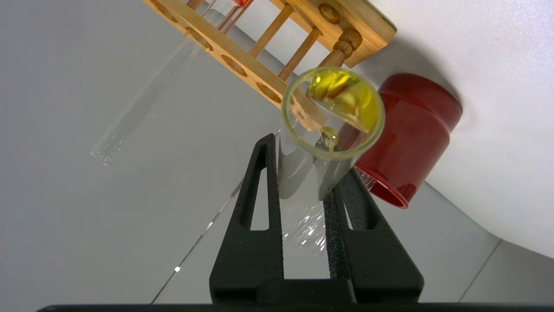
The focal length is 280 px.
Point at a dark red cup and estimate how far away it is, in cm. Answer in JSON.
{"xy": [399, 160], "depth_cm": 20.6}
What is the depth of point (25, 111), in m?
0.360
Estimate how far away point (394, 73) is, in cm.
24.0
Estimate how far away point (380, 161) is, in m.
0.205
